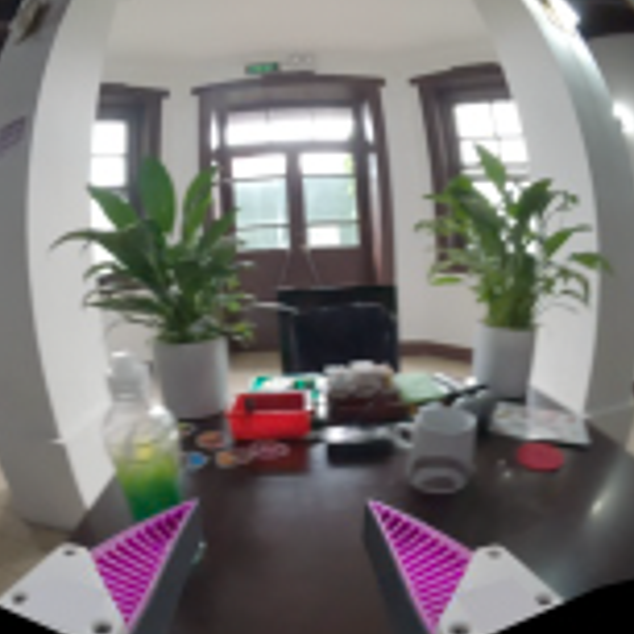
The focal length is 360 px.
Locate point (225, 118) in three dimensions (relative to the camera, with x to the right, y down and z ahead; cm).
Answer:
(-94.9, -228.4, 354.7)

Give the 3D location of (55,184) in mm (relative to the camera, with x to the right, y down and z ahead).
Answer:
(-983, -562, 1063)

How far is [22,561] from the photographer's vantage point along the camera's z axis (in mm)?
894

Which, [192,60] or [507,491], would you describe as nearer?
[507,491]

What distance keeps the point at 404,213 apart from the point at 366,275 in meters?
0.830

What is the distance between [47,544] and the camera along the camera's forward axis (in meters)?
1.054

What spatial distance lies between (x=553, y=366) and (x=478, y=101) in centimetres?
303.6

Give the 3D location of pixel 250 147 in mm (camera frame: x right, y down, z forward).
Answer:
(-680, -1908, 3659)

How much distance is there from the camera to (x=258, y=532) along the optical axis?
32.6 centimetres

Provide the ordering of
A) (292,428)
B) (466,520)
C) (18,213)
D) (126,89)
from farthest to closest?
(126,89)
(18,213)
(292,428)
(466,520)

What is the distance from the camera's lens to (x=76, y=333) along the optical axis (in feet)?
4.127

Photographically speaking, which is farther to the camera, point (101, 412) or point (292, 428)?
point (101, 412)

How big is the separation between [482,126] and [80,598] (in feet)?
13.385

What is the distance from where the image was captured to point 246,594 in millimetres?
243

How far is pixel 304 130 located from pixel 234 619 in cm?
416.7

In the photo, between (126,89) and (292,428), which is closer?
(292,428)

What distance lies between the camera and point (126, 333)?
3392 millimetres

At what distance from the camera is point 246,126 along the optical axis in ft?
11.856

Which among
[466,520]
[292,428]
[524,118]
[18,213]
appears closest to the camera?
[466,520]

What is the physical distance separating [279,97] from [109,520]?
13.633 ft

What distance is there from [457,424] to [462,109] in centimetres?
395.5

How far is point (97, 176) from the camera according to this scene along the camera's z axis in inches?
117.54

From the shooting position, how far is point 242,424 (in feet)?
1.754
